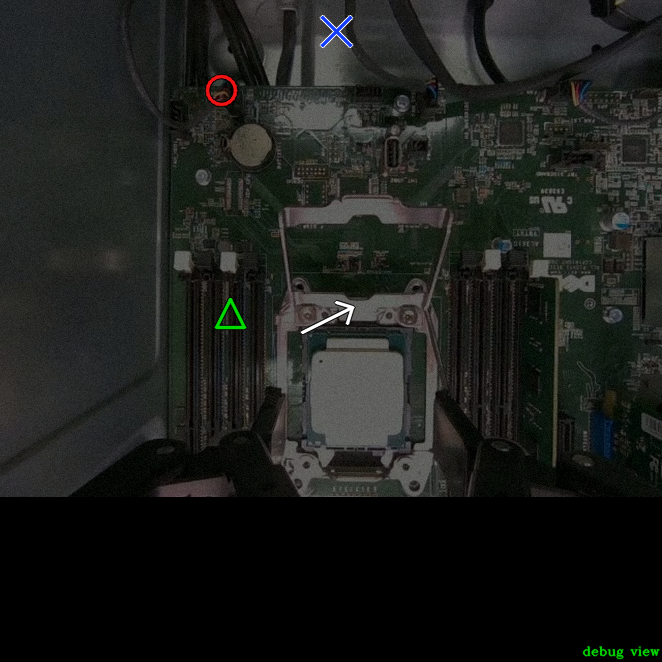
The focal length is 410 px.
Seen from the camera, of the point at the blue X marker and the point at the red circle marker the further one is the point at the blue X marker.
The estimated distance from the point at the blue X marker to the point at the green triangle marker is 0.154 meters.
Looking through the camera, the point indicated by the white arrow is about 0.192 meters away.
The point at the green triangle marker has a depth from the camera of 0.197 meters.
